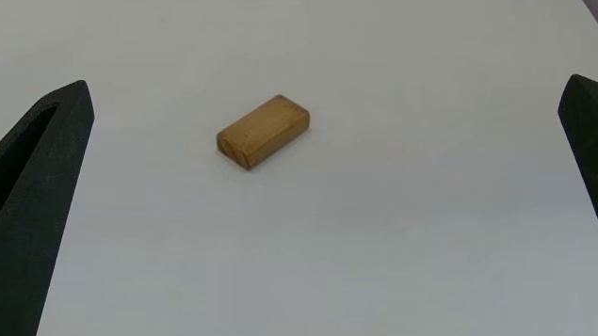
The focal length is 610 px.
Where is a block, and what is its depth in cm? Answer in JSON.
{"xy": [272, 125], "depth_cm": 38.8}
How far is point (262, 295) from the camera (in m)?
0.31
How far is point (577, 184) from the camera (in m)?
0.37
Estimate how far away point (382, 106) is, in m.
0.43
